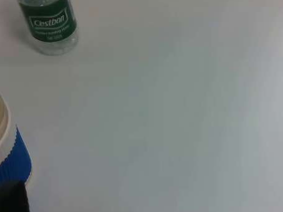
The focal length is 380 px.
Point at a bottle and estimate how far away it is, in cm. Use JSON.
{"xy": [47, 12], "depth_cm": 41.3}
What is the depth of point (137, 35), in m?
0.48
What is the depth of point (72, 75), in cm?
43.4
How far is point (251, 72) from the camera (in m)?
0.46
